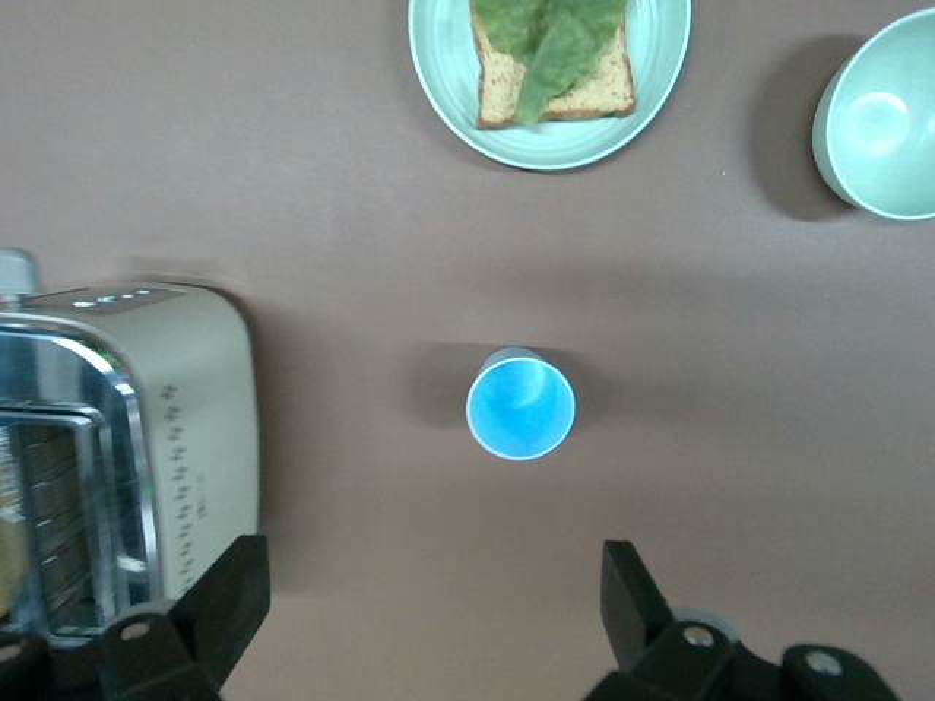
Question: If the image is split into two equal columns numbered 0 and 1 from the left, which holds the toaster, column 1 or column 0?
Answer: column 0

Question: In a camera frame with z pointing forward, is the z-offset from the toaster to the cup negative or positive?
Answer: positive

Question: If something is placed just left of the toaster in the picture, is it on the side of the toaster that faces the cup?
Answer: no

Question: Would the toaster lead if the toaster and the cup got reeled in toward the camera together?
Answer: yes

